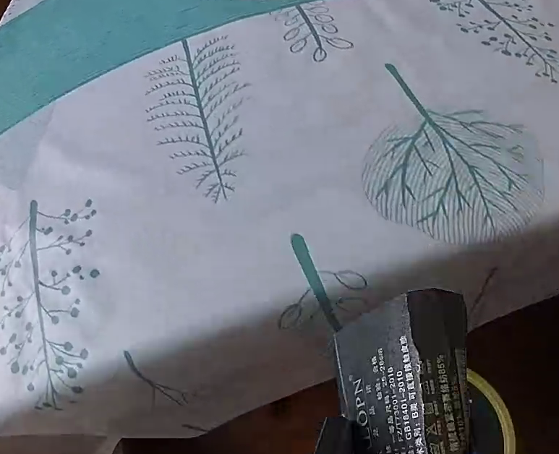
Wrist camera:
- Determine the distance from the crushed black carton at [406, 405] to the spot at [241, 50]. [mm] Return JSON.
- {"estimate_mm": 248}
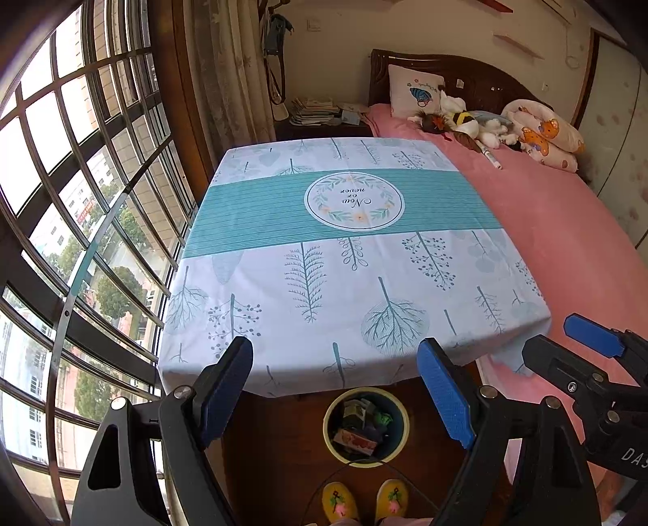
- Determine the distance from the spot at [334, 398] to the red-and-white wrapper at [355, 441]. [mm] Return JSON.
- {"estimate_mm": 215}
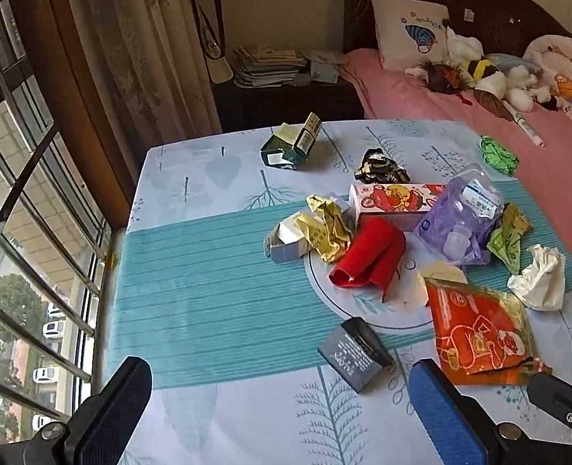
- Determine the distance from the bench at [211, 441] to the spot at [438, 91]. [mm] Return JSON.
- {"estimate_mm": 1246}
